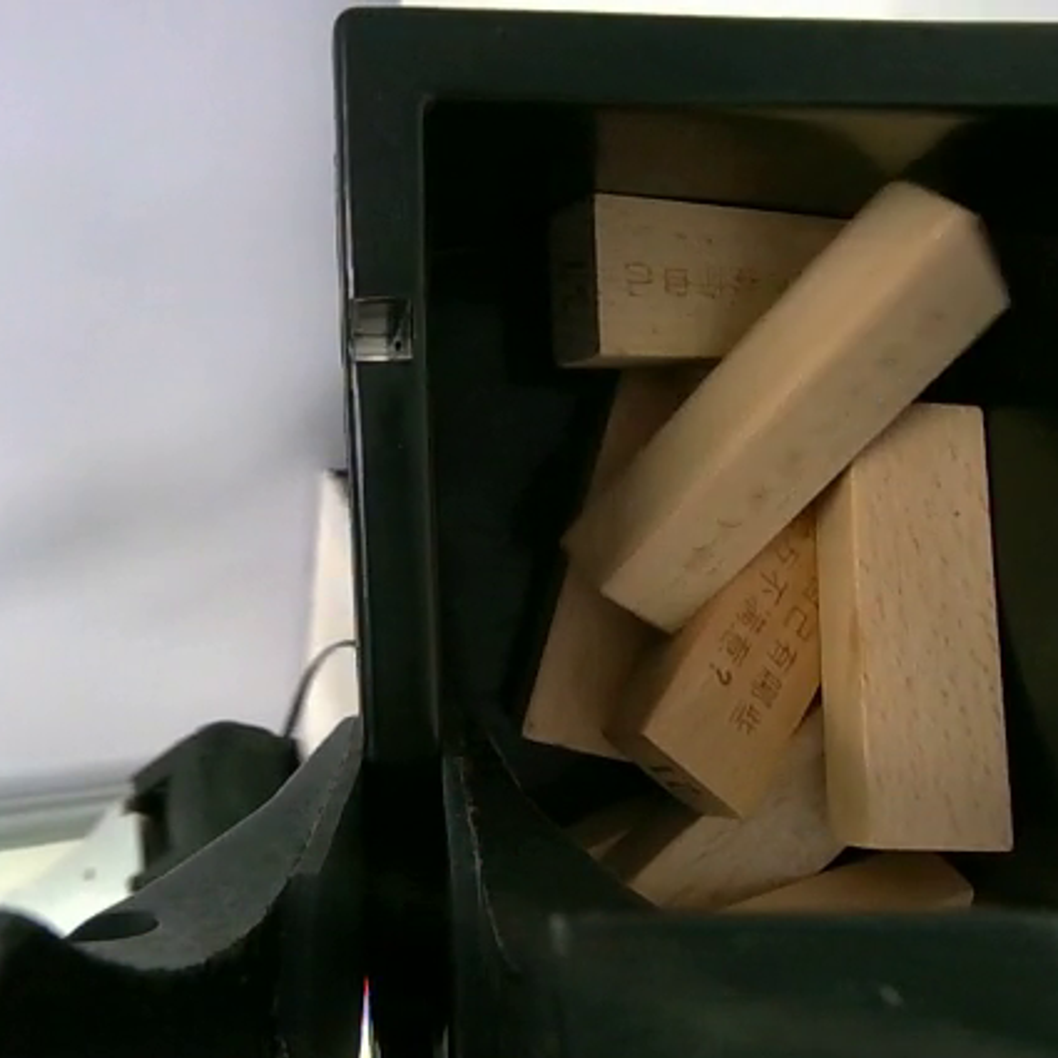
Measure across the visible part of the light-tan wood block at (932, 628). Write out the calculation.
True size ≈ 3.0 cm
Edges: (825, 636), (996, 624)
Size in pixels = √((996 − 825)² + (636 − 624)²) = 171 px
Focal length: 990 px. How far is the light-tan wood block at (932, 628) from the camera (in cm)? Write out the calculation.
Distance from the camera = focal length × true size / size in pixels = 990 × 3.0 / 171 = 17.4 cm
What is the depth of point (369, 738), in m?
0.121
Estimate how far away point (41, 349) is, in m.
0.615
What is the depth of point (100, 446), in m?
0.666
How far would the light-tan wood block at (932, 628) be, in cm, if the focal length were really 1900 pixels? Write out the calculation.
Distance from the camera = focal length × true size / size in pixels = 1900 × 3.0 / 171 = 33.3 cm
